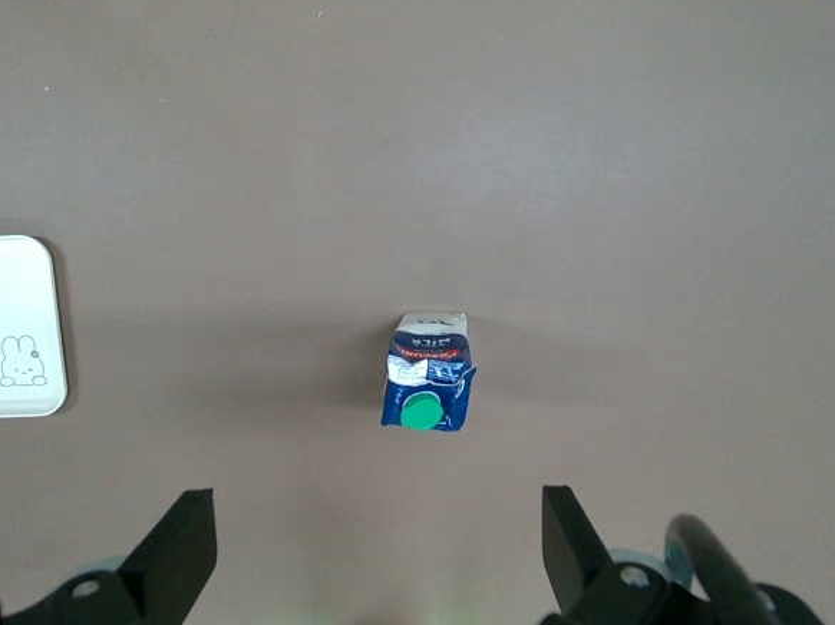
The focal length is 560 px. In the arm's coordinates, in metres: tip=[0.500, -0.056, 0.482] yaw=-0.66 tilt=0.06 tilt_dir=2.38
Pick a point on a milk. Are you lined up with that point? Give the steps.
Milk: at (429, 374)
Where the gripper would land: (427, 300)
Offset right in the image ≈ 0.007 m
Offset up in the image ≈ -0.036 m
Image right, in the arm's axes = (cos(yaw), sin(yaw)) = (cos(-0.66), sin(-0.66)) = (0.790, -0.613)
Image up, in the arm's axes = (-sin(yaw), cos(yaw)) = (0.613, 0.790)
Move = offset right × image right + offset up × image up = 0.007 × (0.790, -0.613) + (-0.036) × (0.613, 0.790) = (-0.017, -0.033) m
Goal = tip + move = (0.500, -0.056) + (-0.017, -0.033) = (0.483, -0.089) m
Distance to move = √((-0.017)² + (-0.033)²) = 0.037 m
Lined up (within 0.02 m)? 0.037 ≥ 0.02, so no
